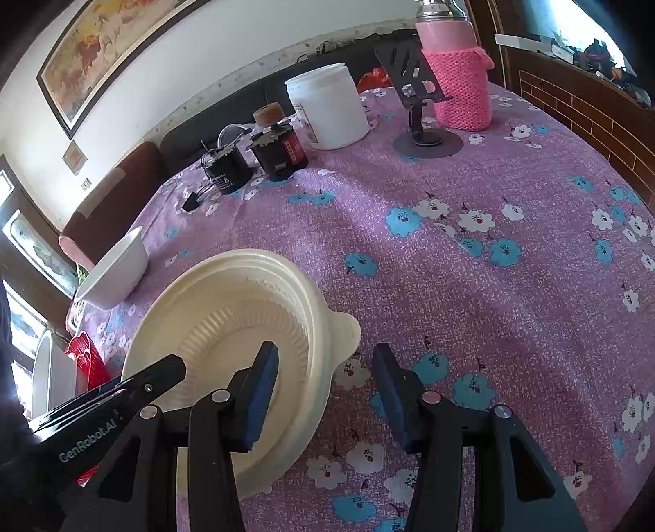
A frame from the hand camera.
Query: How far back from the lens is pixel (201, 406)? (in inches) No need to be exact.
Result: 3 in
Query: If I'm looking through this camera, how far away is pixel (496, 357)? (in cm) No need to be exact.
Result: 10 cm
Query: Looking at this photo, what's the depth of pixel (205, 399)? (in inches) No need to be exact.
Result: 3 in
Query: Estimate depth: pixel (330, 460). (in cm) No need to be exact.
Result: 11 cm
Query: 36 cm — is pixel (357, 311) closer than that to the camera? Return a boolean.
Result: true
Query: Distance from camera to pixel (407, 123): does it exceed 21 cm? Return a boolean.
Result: true
